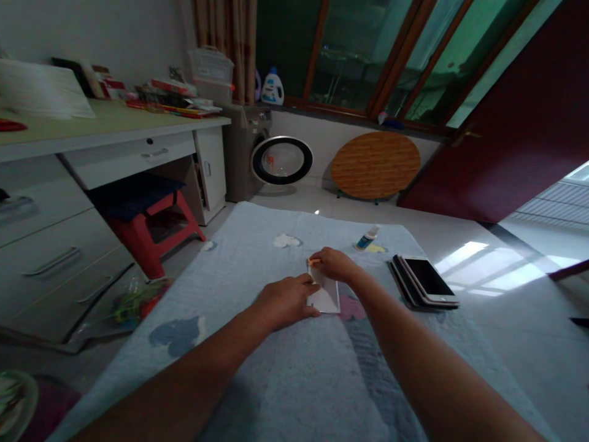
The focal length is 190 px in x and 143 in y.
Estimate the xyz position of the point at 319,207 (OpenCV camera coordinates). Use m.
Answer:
(0.277, -0.195, 2.040)

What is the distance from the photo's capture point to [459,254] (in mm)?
2624

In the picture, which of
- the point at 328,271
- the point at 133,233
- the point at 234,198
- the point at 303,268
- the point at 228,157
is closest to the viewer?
the point at 328,271

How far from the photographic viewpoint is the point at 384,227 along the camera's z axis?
25.40 inches

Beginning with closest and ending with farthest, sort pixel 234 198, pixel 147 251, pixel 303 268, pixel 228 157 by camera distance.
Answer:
pixel 303 268 < pixel 147 251 < pixel 228 157 < pixel 234 198

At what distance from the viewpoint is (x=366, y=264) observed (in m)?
0.495

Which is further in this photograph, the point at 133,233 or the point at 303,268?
the point at 133,233

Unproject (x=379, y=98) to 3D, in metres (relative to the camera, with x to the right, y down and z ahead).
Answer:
(0.711, -1.341, 1.512)

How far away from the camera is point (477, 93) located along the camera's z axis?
4.339ft

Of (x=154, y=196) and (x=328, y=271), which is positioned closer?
(x=328, y=271)

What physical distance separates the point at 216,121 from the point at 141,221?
2.354 feet

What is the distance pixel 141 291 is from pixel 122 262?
18.0 centimetres

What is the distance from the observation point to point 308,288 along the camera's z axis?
1.091 feet

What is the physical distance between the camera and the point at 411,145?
1631mm

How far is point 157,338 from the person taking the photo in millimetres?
293

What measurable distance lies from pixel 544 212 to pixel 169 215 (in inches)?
197.41

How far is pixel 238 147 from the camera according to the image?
1.204 metres

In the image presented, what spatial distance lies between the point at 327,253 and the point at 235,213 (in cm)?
34.7

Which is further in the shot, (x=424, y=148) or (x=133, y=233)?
(x=424, y=148)

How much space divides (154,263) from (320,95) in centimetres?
284.8

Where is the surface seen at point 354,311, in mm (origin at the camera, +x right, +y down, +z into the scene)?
(116, 232, 366)

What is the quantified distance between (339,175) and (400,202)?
88.0cm

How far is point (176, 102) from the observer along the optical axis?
0.825 meters
